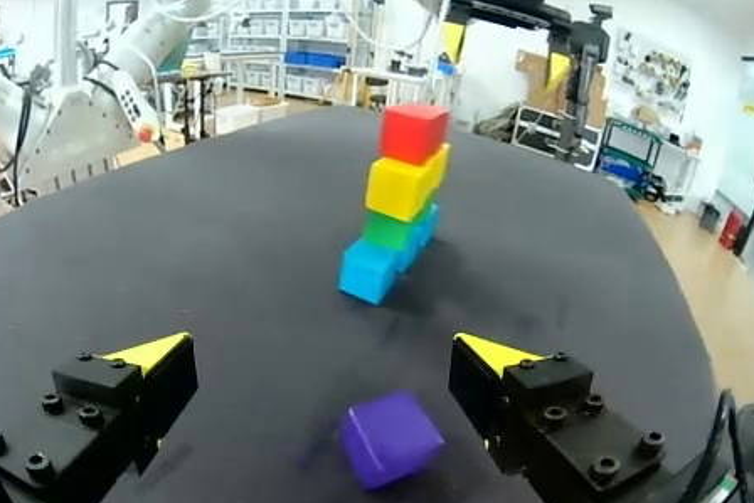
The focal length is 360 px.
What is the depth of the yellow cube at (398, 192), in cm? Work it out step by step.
Real size ≈ 3.3 cm
Edge pixels: (394, 218), (404, 163)
Size in pixels = √((404 − 394)² + (218 − 163)²) = 56 px
Distance from the camera = focal length × real size / size in pixels = 360 × 3.3 / 56 = 21.2 cm
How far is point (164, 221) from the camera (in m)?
0.296
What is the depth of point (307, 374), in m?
0.175
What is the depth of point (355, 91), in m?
2.432
